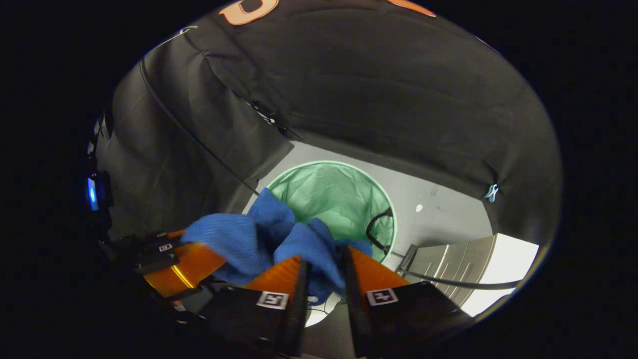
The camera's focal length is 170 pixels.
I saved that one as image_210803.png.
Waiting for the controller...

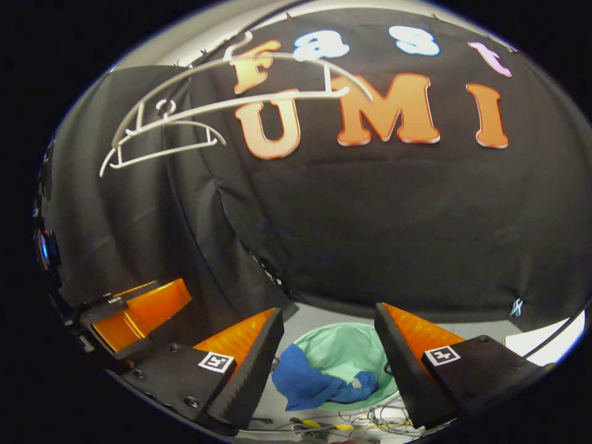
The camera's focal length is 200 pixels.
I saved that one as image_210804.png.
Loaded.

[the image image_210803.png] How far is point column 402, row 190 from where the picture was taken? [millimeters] 643
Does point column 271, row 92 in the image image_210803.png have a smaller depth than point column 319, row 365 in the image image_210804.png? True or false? False
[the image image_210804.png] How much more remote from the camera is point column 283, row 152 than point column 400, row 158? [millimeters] 185
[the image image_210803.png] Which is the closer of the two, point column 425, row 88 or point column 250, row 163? point column 425, row 88
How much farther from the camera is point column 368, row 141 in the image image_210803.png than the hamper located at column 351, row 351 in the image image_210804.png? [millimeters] 213
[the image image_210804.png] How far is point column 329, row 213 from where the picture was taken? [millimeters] 751
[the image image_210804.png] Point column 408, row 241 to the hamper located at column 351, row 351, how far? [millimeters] 501
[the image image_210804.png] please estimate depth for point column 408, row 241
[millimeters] 652
